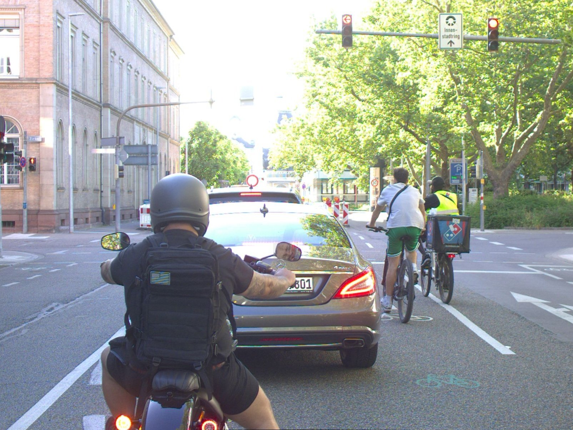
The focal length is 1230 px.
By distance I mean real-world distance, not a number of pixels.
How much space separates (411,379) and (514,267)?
650 inches

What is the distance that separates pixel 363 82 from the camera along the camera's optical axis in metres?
75.0

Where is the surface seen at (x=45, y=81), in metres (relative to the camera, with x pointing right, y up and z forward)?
(-9.48, 5.20, 48.30)

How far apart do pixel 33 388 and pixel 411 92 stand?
60485 mm

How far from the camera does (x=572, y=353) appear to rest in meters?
11.9

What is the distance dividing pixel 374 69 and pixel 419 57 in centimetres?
1206

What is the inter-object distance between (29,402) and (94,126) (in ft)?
154

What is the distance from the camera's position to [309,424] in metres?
8.14

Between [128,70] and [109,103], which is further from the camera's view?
[128,70]

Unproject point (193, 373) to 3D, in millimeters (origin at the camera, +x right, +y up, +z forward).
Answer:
(-369, -627, 4900)

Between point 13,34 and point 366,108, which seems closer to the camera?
point 13,34

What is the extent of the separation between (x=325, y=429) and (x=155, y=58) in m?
69.6

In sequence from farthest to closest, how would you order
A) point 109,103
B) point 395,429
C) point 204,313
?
point 109,103 > point 395,429 > point 204,313

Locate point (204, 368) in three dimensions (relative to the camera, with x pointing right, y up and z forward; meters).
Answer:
(-0.33, -0.61, 4.91)

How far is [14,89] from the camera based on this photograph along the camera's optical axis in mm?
48410

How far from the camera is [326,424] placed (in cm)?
816

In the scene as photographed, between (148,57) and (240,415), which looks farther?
(148,57)

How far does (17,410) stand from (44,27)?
41.3 m

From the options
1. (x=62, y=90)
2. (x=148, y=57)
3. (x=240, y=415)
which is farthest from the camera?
(x=148, y=57)

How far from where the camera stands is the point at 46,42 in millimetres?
48349

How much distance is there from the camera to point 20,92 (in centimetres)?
4839

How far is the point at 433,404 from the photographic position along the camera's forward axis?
29.3 feet

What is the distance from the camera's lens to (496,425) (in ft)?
27.0
